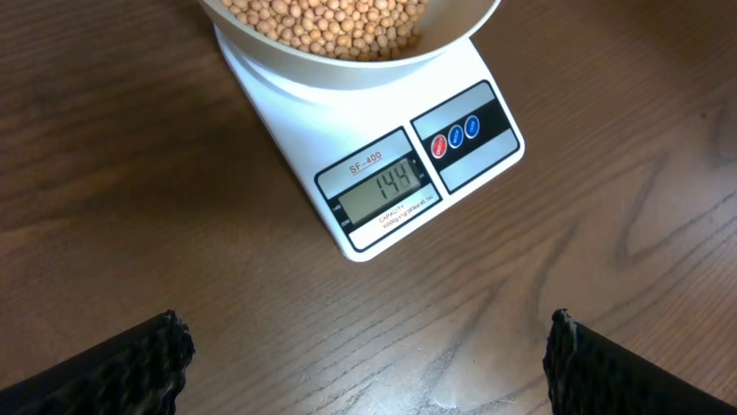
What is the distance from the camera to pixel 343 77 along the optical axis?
16.2 centimetres

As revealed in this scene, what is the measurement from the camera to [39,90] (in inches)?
8.03

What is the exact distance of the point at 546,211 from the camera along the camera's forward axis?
11.06 inches

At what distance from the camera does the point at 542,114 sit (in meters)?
0.29

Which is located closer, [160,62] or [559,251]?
[160,62]

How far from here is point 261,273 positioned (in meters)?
0.22

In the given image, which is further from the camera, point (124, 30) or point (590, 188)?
point (590, 188)

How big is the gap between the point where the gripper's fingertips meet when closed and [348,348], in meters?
0.14

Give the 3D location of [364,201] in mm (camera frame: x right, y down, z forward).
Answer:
(-4, -4, 229)

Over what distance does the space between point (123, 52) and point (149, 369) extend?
212 millimetres

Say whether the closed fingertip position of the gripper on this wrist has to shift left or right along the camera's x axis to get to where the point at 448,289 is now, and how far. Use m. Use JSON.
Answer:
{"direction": "right", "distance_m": 0.054}

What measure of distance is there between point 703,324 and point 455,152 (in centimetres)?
26.0

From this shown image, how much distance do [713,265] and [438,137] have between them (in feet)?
0.90

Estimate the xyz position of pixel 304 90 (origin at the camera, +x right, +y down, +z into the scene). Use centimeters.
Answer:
(-3.7, -6.6, 21.0)

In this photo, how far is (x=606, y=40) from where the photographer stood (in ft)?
1.06

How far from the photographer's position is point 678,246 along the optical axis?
31.0 centimetres

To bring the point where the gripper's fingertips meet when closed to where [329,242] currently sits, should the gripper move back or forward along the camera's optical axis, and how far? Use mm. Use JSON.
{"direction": "forward", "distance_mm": 139}

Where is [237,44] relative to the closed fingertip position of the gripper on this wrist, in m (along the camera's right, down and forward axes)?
(-0.056, -0.104, 0.064)

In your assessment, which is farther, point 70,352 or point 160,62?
point 160,62

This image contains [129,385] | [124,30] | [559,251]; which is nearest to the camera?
[129,385]

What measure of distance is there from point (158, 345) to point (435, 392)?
200mm

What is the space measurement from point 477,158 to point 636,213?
0.16 meters

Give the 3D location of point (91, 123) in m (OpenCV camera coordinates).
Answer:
(-0.157, -0.047, 0.208)

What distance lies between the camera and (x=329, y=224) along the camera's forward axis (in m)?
0.22

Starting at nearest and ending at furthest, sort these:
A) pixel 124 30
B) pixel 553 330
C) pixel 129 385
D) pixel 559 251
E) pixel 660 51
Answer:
1. pixel 129 385
2. pixel 553 330
3. pixel 124 30
4. pixel 559 251
5. pixel 660 51

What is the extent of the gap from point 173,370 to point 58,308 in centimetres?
15.4

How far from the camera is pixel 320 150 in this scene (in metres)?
0.22
